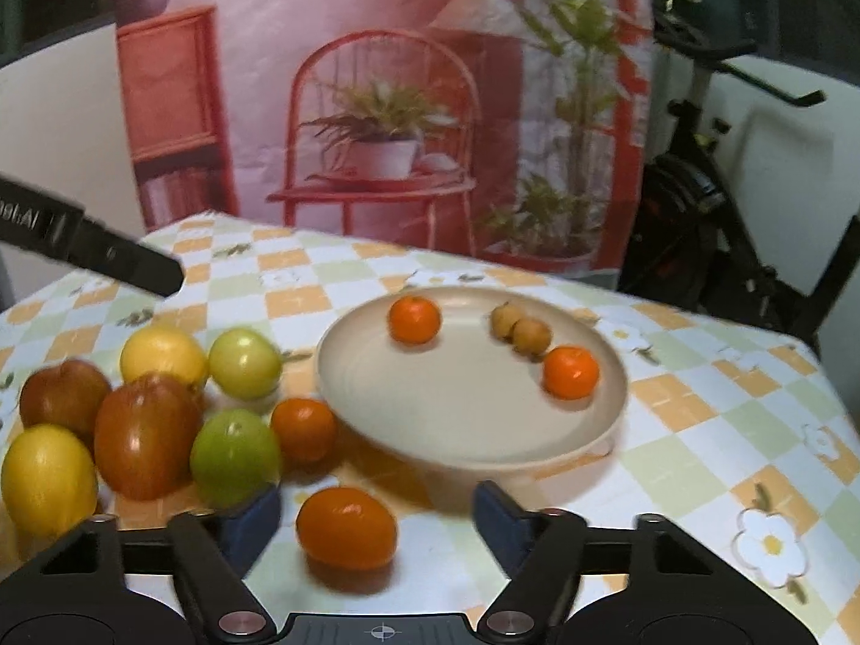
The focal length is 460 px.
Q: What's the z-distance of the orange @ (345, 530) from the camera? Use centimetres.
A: Approximately 17.3 centimetres.
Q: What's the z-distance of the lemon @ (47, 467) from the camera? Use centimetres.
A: Approximately 17.3 centimetres.
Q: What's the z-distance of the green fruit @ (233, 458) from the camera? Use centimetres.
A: Approximately 19.3 centimetres.
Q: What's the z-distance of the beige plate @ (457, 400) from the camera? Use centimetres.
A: Approximately 27.4 centimetres.
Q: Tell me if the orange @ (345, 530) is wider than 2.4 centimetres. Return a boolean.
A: True
